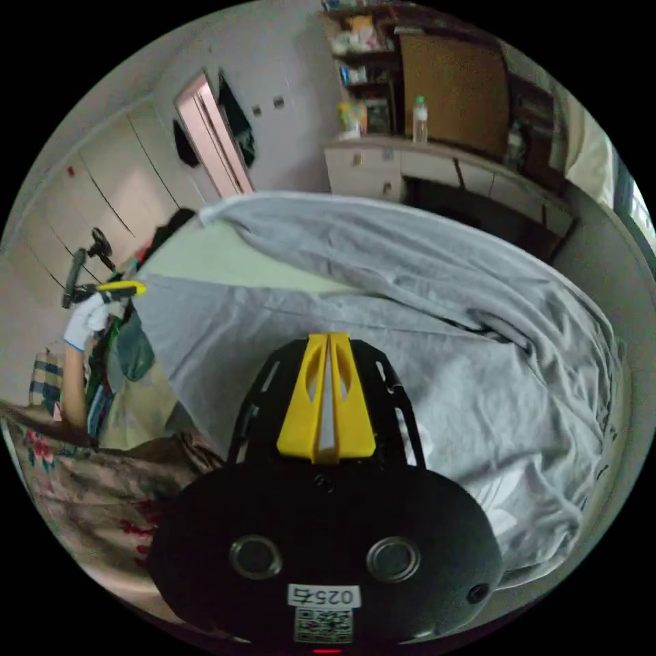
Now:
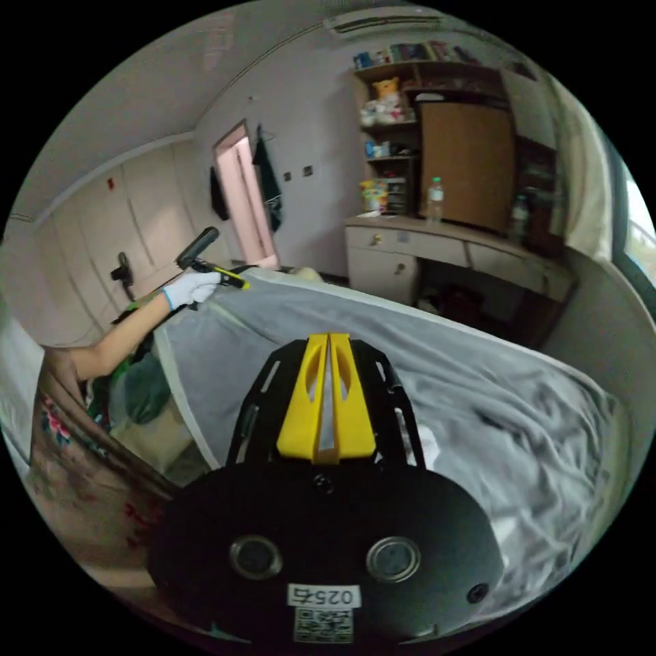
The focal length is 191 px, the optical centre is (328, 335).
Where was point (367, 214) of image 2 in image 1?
[347, 135]
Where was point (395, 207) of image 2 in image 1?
[376, 126]
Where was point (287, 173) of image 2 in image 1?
[256, 108]
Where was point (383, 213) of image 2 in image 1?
[363, 133]
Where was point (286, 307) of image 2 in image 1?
[253, 224]
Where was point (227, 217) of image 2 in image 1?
[198, 162]
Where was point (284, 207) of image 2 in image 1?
[256, 141]
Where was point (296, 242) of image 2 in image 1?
[274, 175]
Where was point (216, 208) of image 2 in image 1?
[184, 157]
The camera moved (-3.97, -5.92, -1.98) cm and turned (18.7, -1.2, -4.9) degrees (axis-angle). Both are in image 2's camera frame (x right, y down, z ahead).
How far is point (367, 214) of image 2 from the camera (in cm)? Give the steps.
Match in image 1: (347, 135)
Lens distortion: too large to triangulate
Depth ≈ 101.4 cm
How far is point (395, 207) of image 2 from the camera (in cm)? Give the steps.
Match in image 1: (376, 126)
Lens distortion: too large to triangulate
Depth ≈ 107.3 cm
